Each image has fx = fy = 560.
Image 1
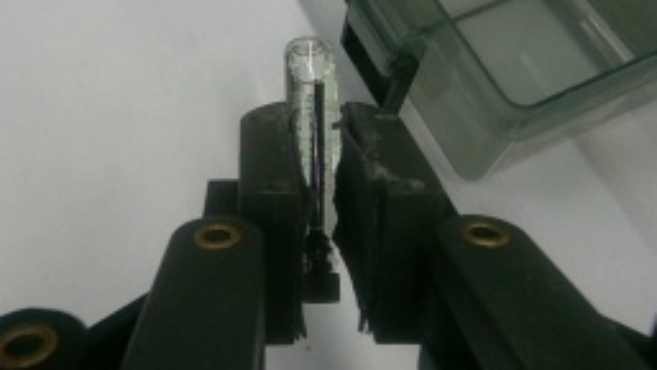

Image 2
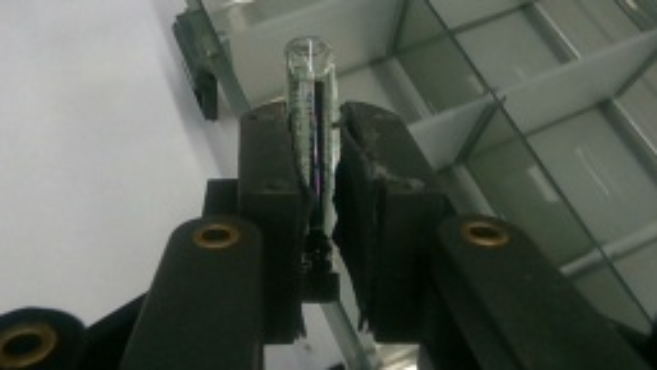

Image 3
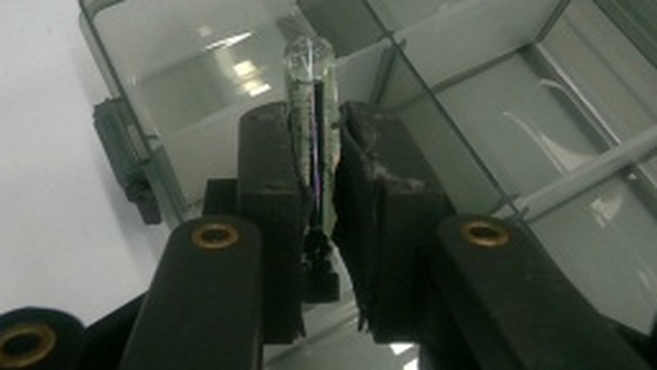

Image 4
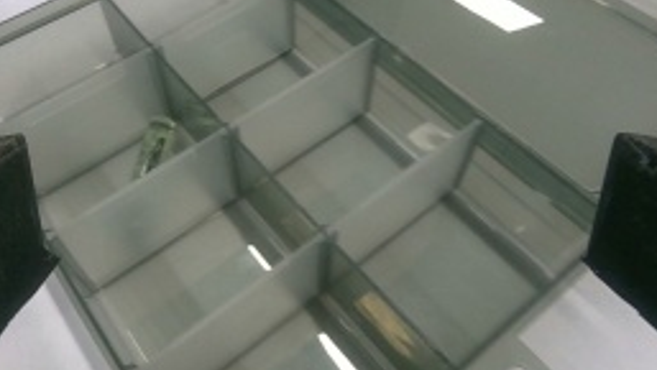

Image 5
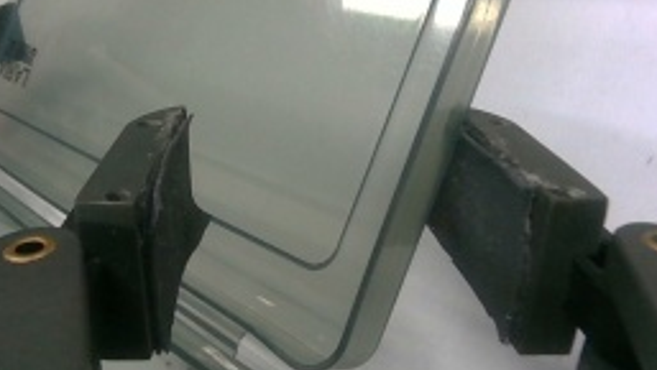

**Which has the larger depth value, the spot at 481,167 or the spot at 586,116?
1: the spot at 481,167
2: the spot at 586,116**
2: the spot at 586,116

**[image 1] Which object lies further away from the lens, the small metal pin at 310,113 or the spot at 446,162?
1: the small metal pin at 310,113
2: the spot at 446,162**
2: the spot at 446,162

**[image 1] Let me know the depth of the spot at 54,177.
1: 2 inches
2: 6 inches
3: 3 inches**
2: 6 inches

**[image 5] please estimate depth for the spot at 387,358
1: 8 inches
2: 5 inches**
2: 5 inches

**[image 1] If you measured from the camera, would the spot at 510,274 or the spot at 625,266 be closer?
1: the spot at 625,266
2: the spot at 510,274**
2: the spot at 510,274

